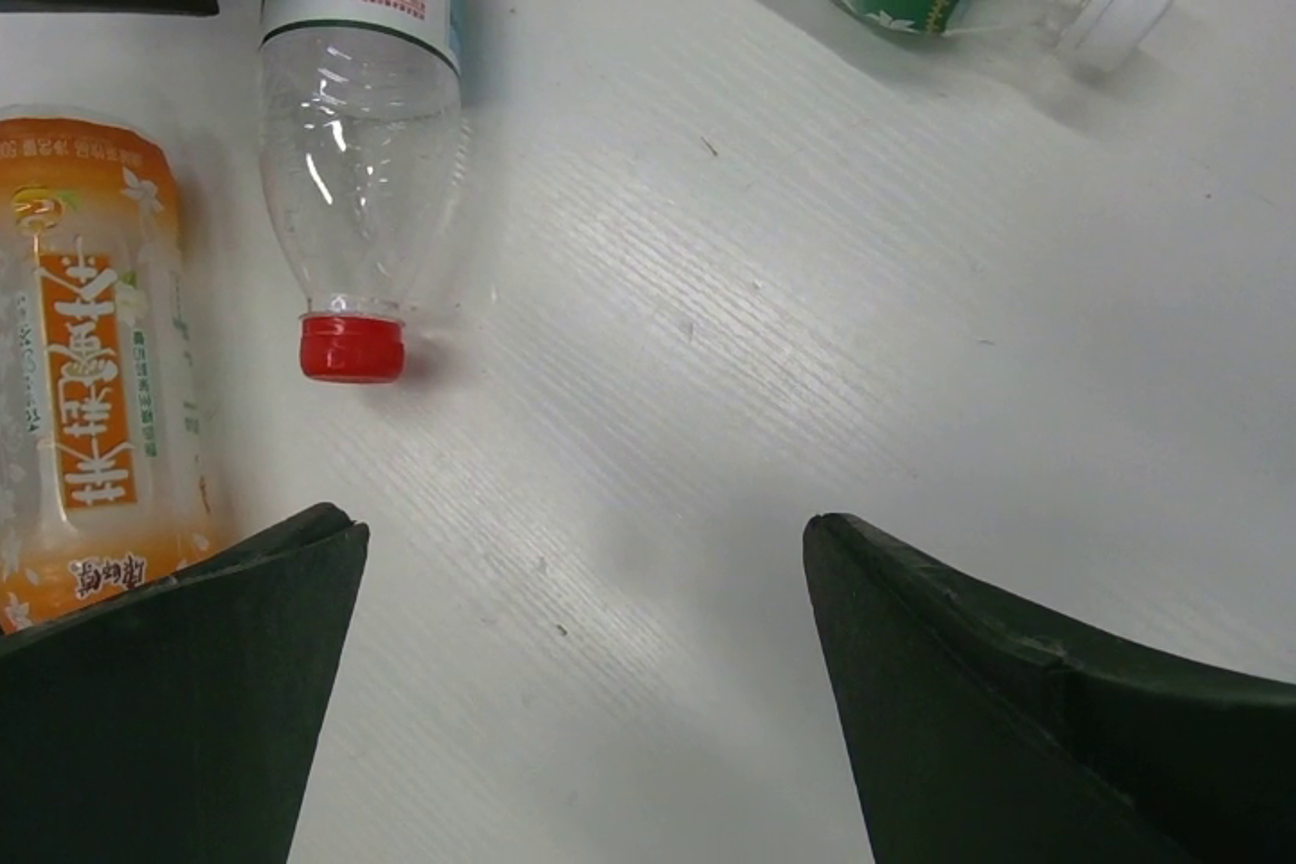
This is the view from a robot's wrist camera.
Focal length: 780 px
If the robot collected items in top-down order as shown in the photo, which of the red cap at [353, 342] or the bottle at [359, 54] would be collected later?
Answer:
The red cap.
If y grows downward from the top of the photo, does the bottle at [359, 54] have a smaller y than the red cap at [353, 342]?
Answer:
Yes.
